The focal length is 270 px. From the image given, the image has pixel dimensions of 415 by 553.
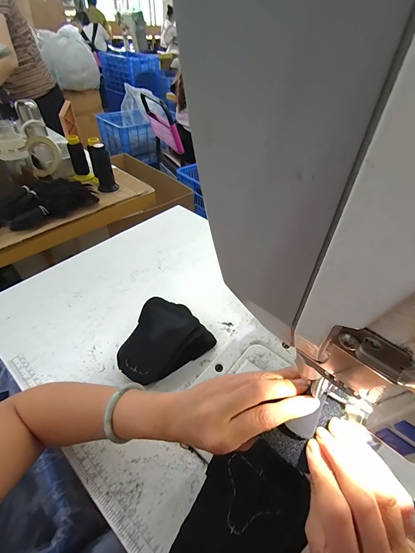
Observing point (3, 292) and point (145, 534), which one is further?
point (3, 292)

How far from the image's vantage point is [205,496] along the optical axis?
28.7 cm

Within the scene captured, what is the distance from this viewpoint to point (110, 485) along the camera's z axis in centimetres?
32.7

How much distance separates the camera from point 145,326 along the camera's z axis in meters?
0.447

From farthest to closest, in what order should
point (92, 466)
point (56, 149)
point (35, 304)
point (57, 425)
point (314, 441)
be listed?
point (56, 149) > point (35, 304) > point (92, 466) > point (57, 425) > point (314, 441)

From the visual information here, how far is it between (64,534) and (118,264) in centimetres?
45.3

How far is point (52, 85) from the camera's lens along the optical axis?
45.78 inches

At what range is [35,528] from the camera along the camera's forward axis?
51.9cm

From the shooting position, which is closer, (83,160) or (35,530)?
(35,530)

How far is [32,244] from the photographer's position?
0.648 m

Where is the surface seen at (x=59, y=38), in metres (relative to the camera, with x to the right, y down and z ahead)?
(-1.087, -1.753, 2.015)

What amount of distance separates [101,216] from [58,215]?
10.9 cm

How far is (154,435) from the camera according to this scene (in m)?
0.269

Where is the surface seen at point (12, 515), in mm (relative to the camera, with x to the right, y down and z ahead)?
(-349, 429, 490)

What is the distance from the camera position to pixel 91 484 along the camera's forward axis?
1.071 feet

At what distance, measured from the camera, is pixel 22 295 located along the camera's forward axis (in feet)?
1.716

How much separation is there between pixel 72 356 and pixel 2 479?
0.190 m

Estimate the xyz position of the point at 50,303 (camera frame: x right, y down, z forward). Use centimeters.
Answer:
(-28.8, 5.0, 50.3)

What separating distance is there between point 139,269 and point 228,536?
17.63 inches

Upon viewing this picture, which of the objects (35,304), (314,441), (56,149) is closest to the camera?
(314,441)

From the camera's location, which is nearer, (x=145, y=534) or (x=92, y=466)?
(x=145, y=534)

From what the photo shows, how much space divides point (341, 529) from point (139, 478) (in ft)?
0.852

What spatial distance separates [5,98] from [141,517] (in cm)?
143.5
